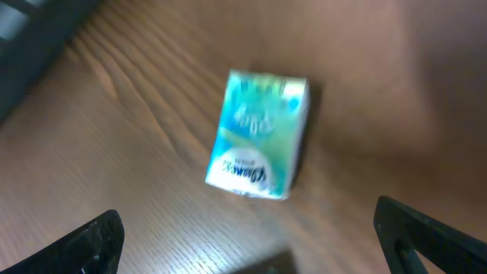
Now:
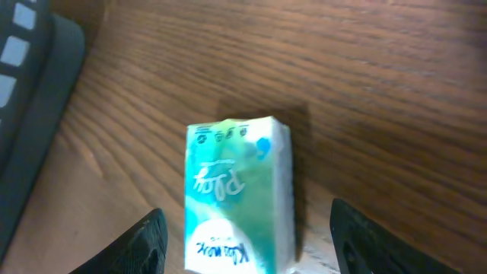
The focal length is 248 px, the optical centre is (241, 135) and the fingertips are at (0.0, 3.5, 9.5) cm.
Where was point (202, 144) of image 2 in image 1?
[243, 91]
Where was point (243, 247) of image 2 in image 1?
[263, 170]
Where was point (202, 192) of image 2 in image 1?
[238, 126]
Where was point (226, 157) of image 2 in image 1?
[263, 104]
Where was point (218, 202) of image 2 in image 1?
[250, 135]
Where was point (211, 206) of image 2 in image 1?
[243, 137]
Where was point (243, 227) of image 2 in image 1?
[267, 156]
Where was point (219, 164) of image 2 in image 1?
[256, 109]
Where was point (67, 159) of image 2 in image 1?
[77, 74]
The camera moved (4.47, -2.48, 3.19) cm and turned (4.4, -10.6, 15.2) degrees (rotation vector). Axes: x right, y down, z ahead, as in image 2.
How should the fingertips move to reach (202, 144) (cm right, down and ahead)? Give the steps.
Same point in image 1: (243, 91)
Lens distortion: small
Corrected for the turn = (243, 91) rotated by (-4.4, 10.6, -15.2) degrees = (279, 105)
Parallax in x = 279 - 202 = 77 px
Pixels from centre = 279 - 241 = 38 px
Depth = (focal length * move right - pixels from centre * move ahead) / parallax = (248 * 4.47 - 38 * 3.19) / 77 = (1108.56 - 121.22) / 77 = 987.34 / 77 = 12.8 cm
Right of the camera = (x - centre x) * depth / focal length = (202 - 241) * 12.8 / 248 = -2.0 cm
Down from the camera = (y - centre y) * depth / focal length = (144 - 135) * 12.8 / 248 = 0.5 cm
From the fingertips = (right, down, depth) - fingertips = (-2.0, 0.5, 12.8) - (0.0, 3.5, 9.5) = (-2.0, -3.0, 3.3) cm
Would the fingertips close on that exact spot? no
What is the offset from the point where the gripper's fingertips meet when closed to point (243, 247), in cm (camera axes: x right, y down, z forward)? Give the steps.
Same point in image 1: (263, 170)
Lens distortion: small
Corrected for the turn = (263, 170) rotated by (-4.4, 10.6, -15.2) degrees = (322, 178)
Parallax in x = 322 - 243 = 79 px
Pixels from centre = 322 - 241 = 81 px
Depth = (focal length * move right - pixels from centre * move ahead) / parallax = (248 * 4.47 - 81 * 3.19) / 79 = (1108.56 - 258.39) / 79 = 850.17 / 79 = 10.8 cm
Right of the camera = (x - centre x) * depth / focal length = (243 - 241) * 10.8 / 248 = 0.1 cm
Down from the camera = (y - centre y) * depth / focal length = (247 - 135) * 10.8 / 248 = 4.9 cm
From the fingertips = (right, down, depth) - fingertips = (0.1, 4.9, 10.8) - (0.0, 3.5, 9.5) = (0.1, 1.4, 1.3) cm
Would the fingertips close on that exact spot? no
